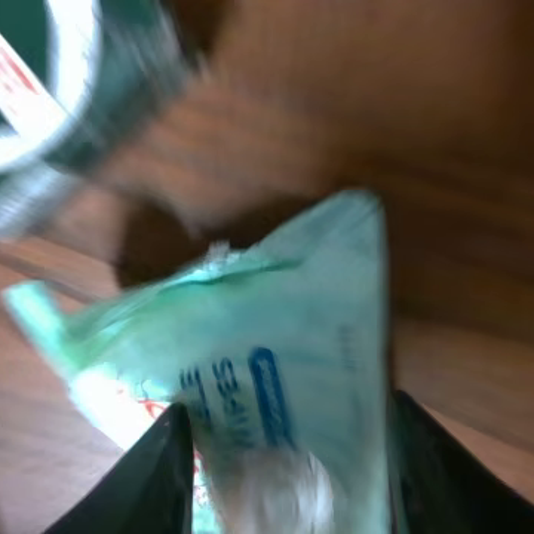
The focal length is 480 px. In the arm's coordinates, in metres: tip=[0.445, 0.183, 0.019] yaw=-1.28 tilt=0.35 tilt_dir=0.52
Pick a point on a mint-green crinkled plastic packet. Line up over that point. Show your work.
Mint-green crinkled plastic packet: pixel (244, 340)
Going straight down, the gripper lands at: (276, 441)
Offset right in the picture ≈ -0.006 m
Offset up in the picture ≈ 0.021 m
Picture right, in the arm's axes = (cos(yaw), sin(yaw)) = (cos(-1.28), sin(-1.28)) = (0.287, -0.958)
Picture up, in the arm's axes = (-sin(yaw), cos(yaw)) = (0.958, 0.287)
Move = offset right · picture right + offset up · picture up = -0.006 · (0.287, -0.958) + 0.021 · (0.958, 0.287) = (0.018, 0.012) m
New position = tip + move = (0.445, 0.183) + (0.018, 0.012) = (0.463, 0.195) m
Length of the move = √(0.018² + 0.012²) = 0.022 m
Already lined up (within 0.02 m)? 0.022 ≥ 0.02, so no
